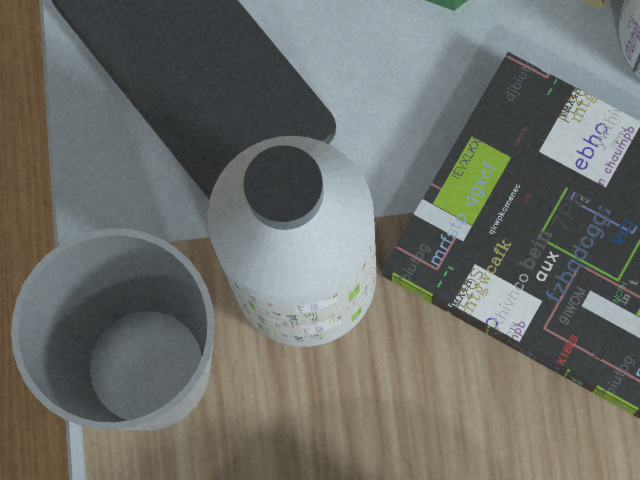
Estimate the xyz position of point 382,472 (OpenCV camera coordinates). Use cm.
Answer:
(2.9, 10.6, 83.2)

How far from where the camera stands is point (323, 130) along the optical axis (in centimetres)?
86.1

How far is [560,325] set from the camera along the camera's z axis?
0.83 m

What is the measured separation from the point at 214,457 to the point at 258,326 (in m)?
0.06

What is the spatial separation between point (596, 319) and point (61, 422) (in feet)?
3.20

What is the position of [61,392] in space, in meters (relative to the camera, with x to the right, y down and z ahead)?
(-0.110, 0.065, 0.773)

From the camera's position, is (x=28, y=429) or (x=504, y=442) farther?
(x=28, y=429)

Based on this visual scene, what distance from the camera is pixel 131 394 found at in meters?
0.84

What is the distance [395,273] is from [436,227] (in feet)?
0.09

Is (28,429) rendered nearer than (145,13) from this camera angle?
No

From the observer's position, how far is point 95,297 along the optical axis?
0.81 meters

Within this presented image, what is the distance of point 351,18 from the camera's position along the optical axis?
2.892 feet

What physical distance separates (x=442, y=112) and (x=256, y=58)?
3.65 inches

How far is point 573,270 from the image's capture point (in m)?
0.83

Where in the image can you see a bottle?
[295, 239]

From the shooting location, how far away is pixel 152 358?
33.22 inches

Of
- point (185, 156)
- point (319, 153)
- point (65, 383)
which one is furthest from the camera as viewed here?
point (185, 156)

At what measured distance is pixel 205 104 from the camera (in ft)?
2.84
